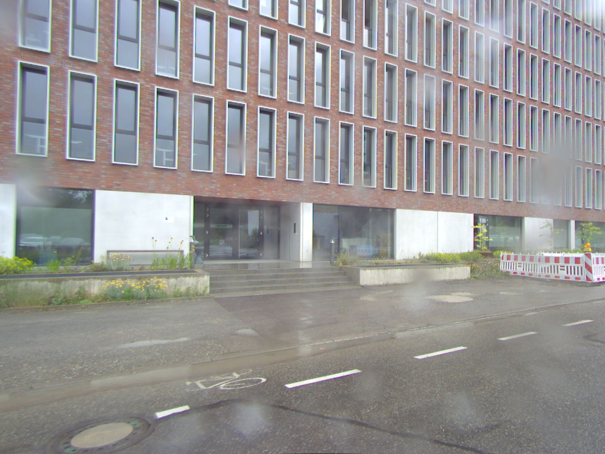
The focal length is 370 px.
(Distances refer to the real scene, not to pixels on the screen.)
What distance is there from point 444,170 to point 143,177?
625 inches

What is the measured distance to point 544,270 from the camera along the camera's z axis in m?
15.1

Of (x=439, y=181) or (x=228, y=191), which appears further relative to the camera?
(x=439, y=181)

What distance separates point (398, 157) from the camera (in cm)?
1949

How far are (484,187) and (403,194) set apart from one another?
6.46 metres

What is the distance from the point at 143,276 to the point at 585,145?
32.1 metres

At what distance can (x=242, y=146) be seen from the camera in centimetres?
1584

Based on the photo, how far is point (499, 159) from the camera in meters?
23.0

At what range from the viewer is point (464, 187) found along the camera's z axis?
2156cm

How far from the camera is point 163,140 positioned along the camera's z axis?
1465 cm

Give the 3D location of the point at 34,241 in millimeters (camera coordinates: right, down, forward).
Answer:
(-8933, 456, 12998)

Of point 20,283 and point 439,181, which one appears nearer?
point 20,283

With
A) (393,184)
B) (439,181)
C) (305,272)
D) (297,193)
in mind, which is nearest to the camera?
(305,272)

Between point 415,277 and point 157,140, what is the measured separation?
11.0 m

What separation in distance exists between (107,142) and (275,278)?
7.70 meters

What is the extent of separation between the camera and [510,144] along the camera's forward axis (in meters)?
23.6

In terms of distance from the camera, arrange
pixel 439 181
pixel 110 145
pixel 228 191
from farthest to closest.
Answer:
pixel 439 181, pixel 228 191, pixel 110 145

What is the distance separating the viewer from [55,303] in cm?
866

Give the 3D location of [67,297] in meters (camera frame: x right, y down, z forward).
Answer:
(-5.46, 1.58, 8.97)

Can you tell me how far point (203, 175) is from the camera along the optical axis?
15154mm

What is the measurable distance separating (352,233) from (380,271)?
769 centimetres

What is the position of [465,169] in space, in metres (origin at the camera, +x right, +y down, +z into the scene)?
(9.70, -3.29, 21.61)

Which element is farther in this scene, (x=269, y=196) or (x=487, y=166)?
(x=487, y=166)
